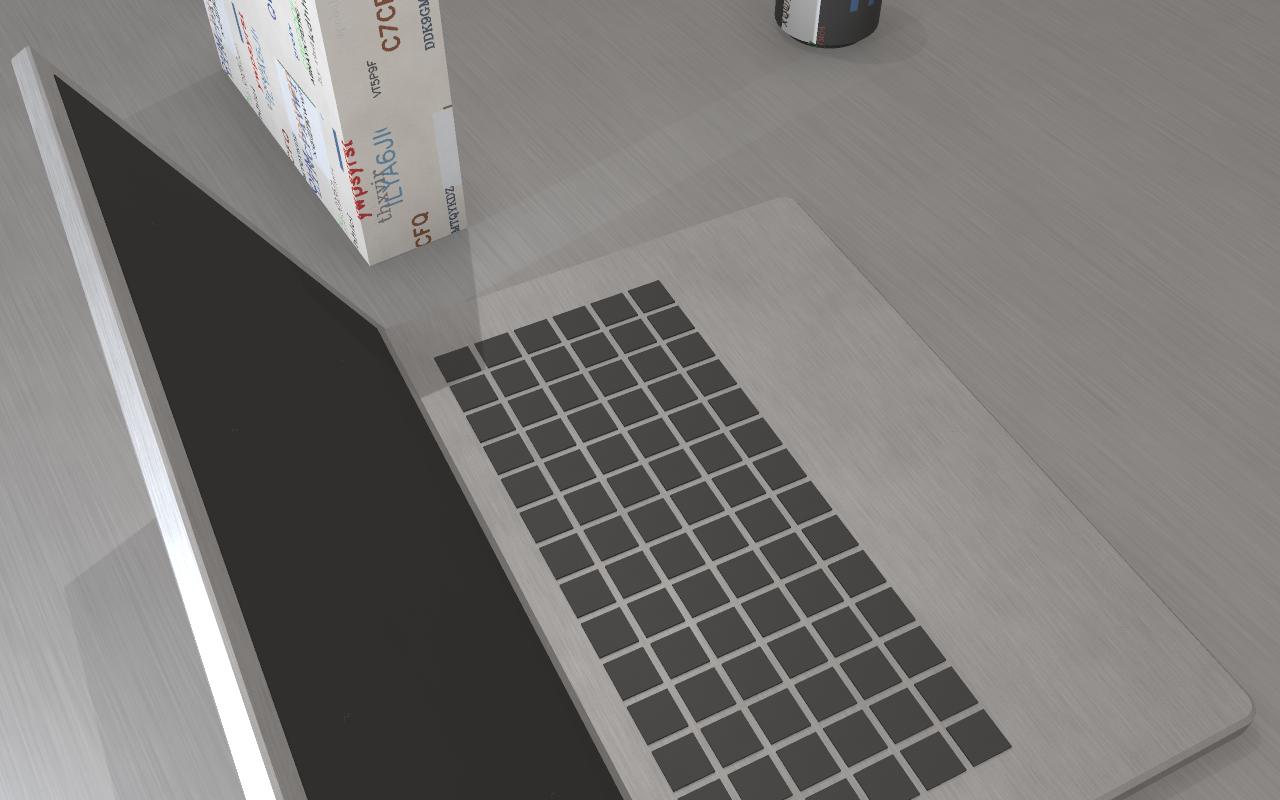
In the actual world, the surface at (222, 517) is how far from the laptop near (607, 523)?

21.6 cm.

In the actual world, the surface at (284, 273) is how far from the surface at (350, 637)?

21.6 cm.

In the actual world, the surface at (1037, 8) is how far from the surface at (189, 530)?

65.2 cm.

